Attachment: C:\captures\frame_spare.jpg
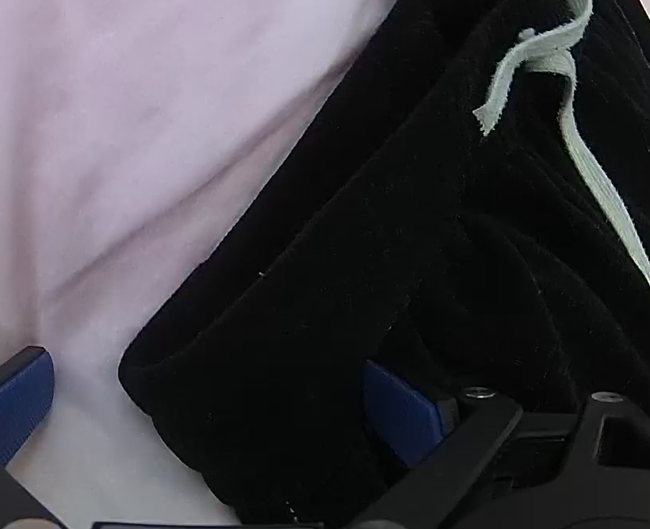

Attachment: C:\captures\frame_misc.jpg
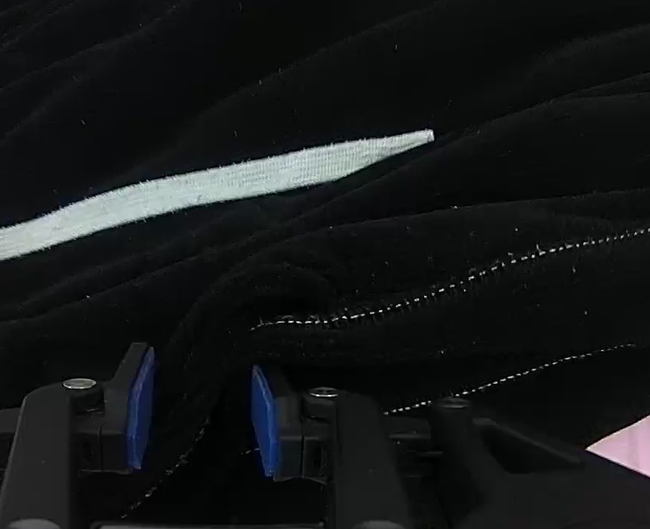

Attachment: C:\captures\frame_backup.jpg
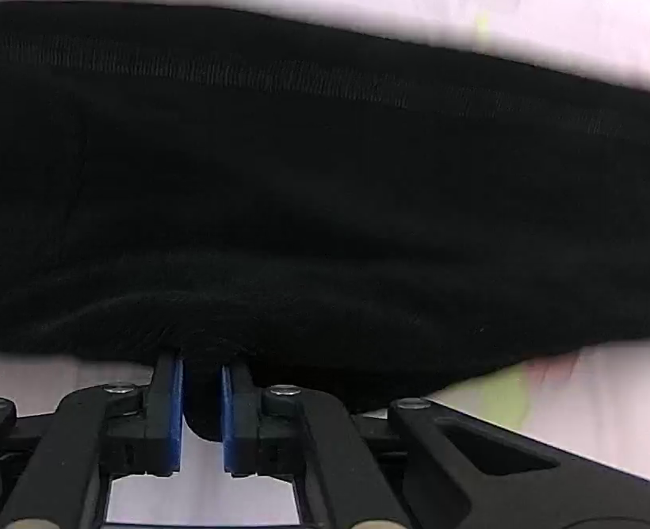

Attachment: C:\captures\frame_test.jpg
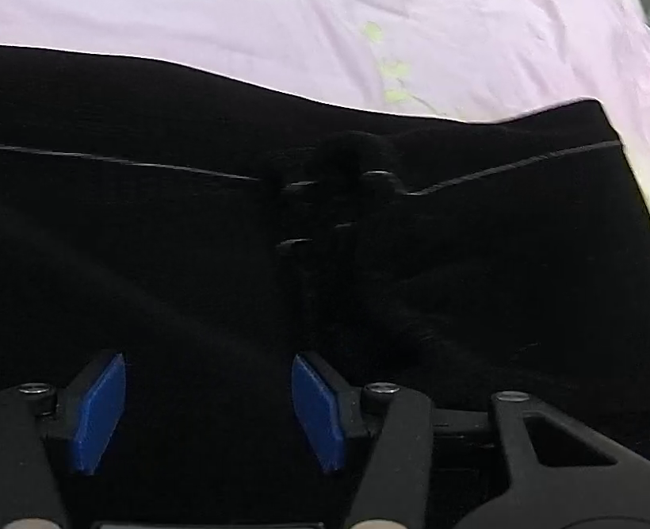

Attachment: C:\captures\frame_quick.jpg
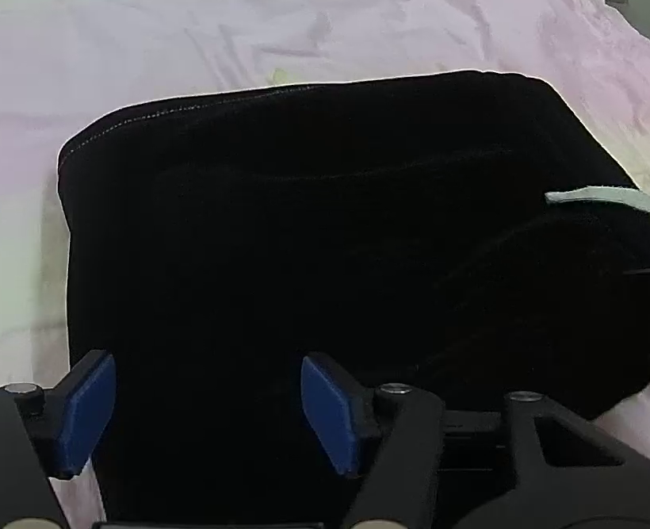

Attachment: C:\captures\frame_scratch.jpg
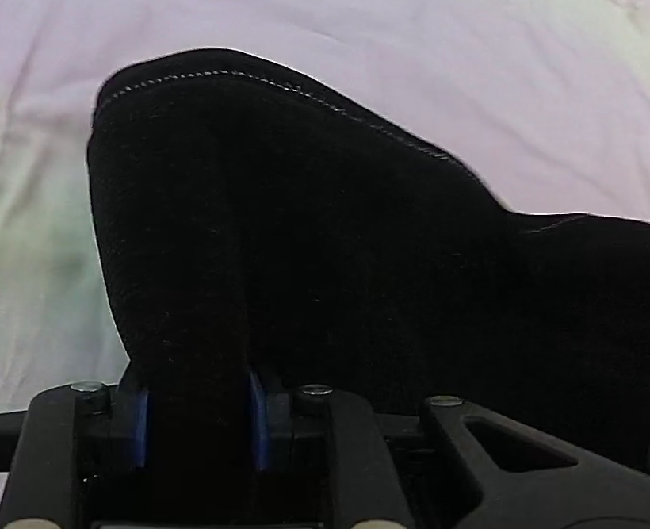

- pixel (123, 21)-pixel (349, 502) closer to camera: pixel (349, 502)
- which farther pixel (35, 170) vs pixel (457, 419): pixel (35, 170)
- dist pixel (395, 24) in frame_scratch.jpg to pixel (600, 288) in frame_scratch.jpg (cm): 26
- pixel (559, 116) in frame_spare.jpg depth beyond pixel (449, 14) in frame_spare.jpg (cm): 3
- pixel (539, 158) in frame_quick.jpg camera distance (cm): 33
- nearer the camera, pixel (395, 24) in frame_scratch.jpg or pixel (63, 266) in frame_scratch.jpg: pixel (63, 266) in frame_scratch.jpg
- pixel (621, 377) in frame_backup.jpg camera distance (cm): 30
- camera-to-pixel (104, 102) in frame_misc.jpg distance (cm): 22
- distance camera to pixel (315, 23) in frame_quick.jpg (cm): 53
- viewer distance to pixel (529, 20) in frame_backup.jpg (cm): 44
